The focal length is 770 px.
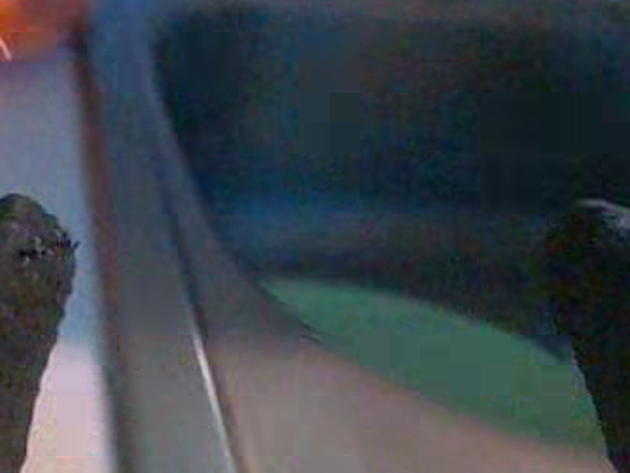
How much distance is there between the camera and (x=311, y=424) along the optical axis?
180mm

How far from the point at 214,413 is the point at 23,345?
0.10m

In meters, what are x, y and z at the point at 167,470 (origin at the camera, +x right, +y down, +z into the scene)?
(-0.031, 0.048, 0.162)

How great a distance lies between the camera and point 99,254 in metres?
0.21

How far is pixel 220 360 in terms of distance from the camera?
19.1cm

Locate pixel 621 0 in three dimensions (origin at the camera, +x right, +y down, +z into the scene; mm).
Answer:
(217, -168, 561)

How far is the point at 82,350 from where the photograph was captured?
0.604 feet

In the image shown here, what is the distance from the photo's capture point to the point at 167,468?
0.532 feet

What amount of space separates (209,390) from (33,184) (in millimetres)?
97

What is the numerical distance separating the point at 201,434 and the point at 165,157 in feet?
0.39

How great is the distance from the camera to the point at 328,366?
0.643 ft

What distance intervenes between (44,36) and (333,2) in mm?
191

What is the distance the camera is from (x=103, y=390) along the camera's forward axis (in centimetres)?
17.5

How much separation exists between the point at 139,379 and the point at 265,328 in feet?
0.12

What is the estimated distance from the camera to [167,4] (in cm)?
38.2

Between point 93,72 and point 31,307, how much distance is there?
0.786ft

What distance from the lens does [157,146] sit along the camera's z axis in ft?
0.88

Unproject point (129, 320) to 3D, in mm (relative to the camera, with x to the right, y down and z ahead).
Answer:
(-47, 21, 194)
